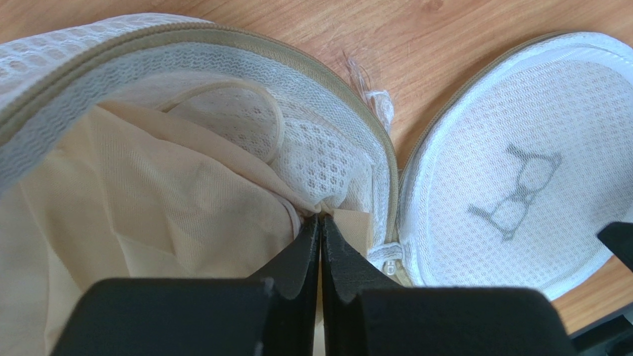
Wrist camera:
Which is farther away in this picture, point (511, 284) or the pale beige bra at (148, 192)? point (511, 284)
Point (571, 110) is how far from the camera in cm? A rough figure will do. 16 cm
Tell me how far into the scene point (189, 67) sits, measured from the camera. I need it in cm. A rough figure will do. 12 cm
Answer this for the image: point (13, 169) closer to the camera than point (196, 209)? yes
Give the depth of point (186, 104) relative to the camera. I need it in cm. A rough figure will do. 13 cm
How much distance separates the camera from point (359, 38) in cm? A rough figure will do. 13 cm
